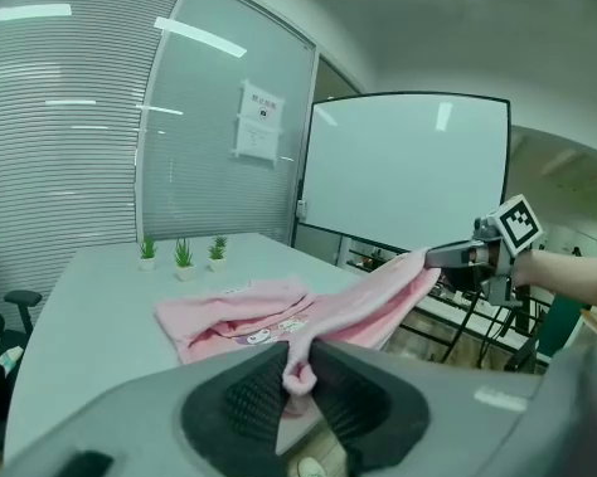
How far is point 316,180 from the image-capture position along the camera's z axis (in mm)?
1280

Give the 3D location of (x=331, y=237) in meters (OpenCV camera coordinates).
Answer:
(0.391, -0.017, 2.202)

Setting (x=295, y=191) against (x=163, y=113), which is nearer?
(x=163, y=113)

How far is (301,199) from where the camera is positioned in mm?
1378

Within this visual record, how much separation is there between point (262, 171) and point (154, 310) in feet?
3.67

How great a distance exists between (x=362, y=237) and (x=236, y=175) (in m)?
0.87

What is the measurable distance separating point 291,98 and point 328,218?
3.127ft

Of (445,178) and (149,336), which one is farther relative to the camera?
(445,178)

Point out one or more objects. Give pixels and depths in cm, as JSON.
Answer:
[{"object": "large whiteboard", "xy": [401, 170], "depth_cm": 94.6}, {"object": "paper notice", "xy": [256, 126], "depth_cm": 112.8}]

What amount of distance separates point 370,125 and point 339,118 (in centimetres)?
22.4

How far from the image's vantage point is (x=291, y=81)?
1212 mm

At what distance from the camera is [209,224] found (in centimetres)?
110.1

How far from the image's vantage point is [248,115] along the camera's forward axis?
106.8cm

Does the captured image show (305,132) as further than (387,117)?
Yes

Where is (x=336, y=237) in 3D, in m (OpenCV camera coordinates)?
(0.467, -0.017, 2.284)

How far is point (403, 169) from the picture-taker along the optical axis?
36.83 inches

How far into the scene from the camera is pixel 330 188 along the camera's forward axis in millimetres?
1220

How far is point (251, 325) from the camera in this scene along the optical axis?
1.239 feet
